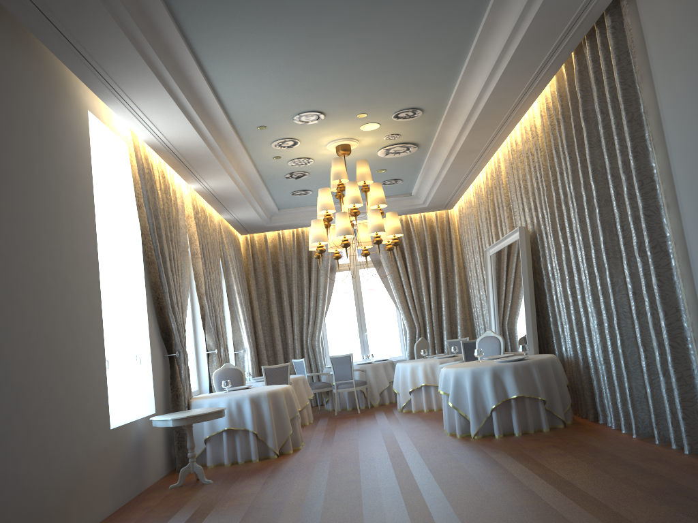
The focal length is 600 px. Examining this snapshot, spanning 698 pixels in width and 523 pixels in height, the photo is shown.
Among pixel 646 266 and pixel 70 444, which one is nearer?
pixel 70 444

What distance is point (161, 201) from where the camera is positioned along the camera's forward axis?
819 cm

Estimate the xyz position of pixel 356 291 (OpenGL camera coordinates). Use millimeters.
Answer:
(185, -701, -14287)

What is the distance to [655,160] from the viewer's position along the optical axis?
533 cm

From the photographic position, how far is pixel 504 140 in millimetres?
9262

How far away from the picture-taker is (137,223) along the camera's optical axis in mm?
7574

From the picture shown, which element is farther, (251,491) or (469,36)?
(469,36)

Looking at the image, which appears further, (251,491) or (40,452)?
(251,491)

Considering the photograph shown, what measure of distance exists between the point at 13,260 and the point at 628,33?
18.3ft

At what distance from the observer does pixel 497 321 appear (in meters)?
10.3

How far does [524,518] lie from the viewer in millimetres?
4073

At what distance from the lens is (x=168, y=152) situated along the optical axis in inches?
312

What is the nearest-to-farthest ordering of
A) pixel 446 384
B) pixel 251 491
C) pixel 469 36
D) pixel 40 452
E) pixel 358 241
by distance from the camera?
1. pixel 40 452
2. pixel 251 491
3. pixel 469 36
4. pixel 446 384
5. pixel 358 241

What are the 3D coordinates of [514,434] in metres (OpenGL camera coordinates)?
(1.95, -2.04, -7.12)

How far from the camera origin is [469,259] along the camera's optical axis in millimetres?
13207

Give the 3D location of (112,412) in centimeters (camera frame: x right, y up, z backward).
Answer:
(-284, -182, -727)

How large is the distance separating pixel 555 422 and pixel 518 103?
4007 millimetres

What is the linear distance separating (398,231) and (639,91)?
3.94 m

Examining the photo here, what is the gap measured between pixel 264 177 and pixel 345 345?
1096 centimetres

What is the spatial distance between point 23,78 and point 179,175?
154 inches

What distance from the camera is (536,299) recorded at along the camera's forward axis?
894 cm

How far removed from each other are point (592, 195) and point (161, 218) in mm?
5332

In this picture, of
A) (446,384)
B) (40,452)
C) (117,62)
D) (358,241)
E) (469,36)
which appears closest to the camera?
(40,452)
